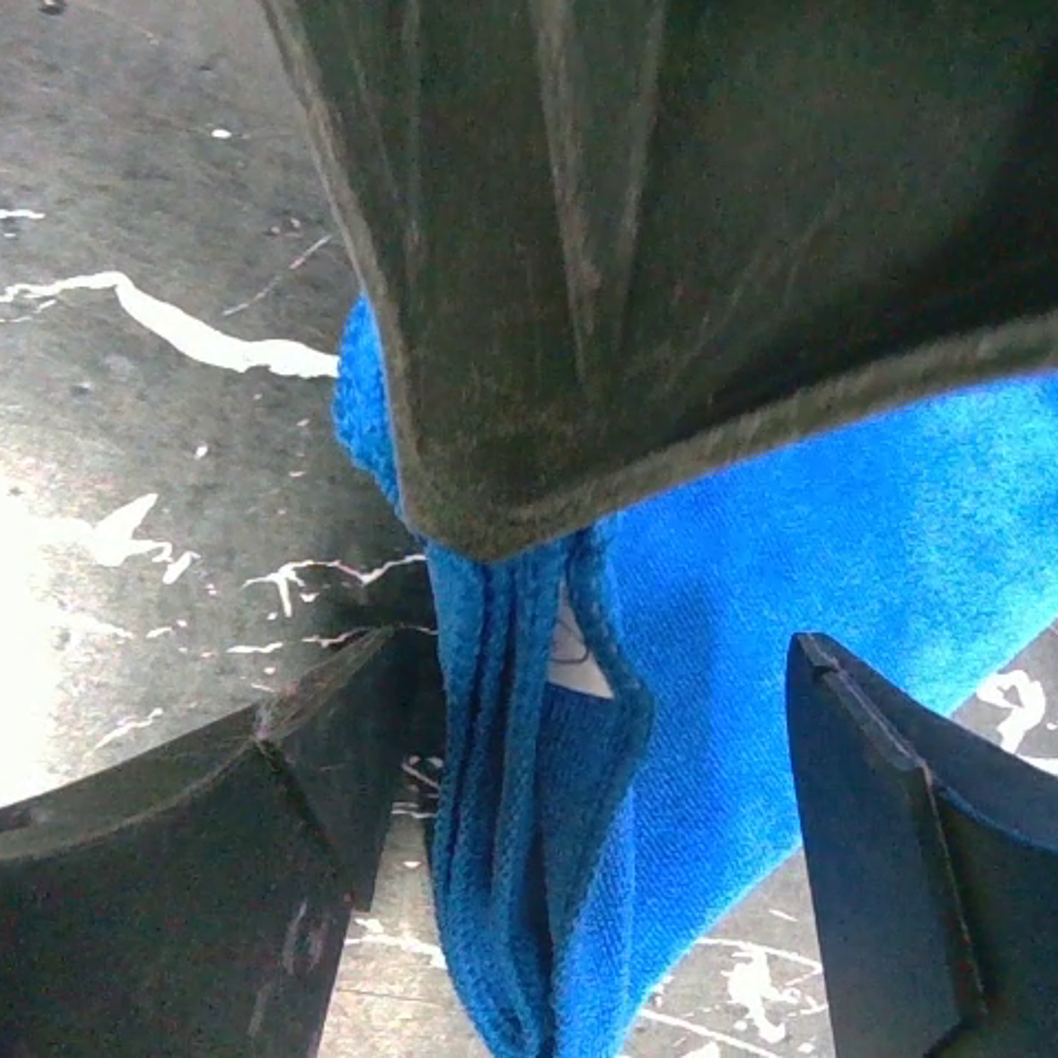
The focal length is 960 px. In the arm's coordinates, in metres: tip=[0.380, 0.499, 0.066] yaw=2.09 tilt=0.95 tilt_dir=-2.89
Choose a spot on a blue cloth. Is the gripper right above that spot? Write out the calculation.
Blue cloth: pixel (911, 534)
Going straight down, the gripper lands at: (592, 651)
Error right in the picture ≈ 0.080 m
Error up in the picture ≈ 0.020 m
Picture right, in the arm's axes = (cos(yaw), sin(yaw)) = (cos(2.09), sin(2.09)) = (-0.496, 0.868)
Picture up, in the arm's axes = (-sin(yaw), cos(yaw)) = (-0.868, -0.496)
Move = error right × picture right + error up × picture up = 0.080 × (-0.496, 0.868) + 0.020 × (-0.868, -0.496) = (-0.057, 0.060) m
New position = tip + move = (0.380, 0.499) + (-0.057, 0.060) = (0.323, 0.559) m
Distance to move = √((-0.057)² + 0.060²) = 0.083 m
Lined up (within 0.02 m)? 0.083 ≥ 0.02, so no
